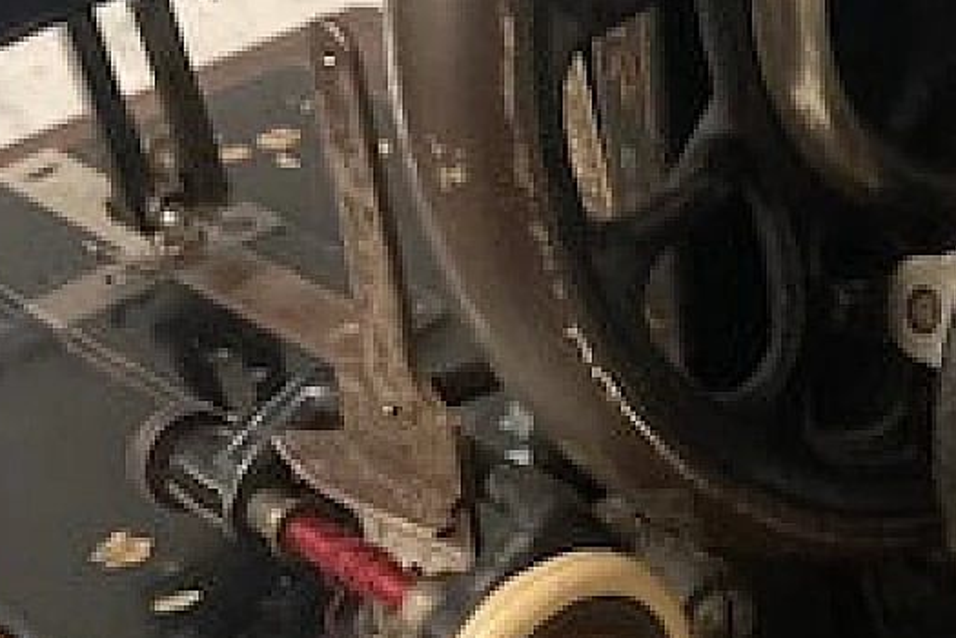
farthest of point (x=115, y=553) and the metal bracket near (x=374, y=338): point (x=115, y=553)
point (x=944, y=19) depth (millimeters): 538
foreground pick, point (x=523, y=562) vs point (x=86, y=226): point (x=523, y=562)
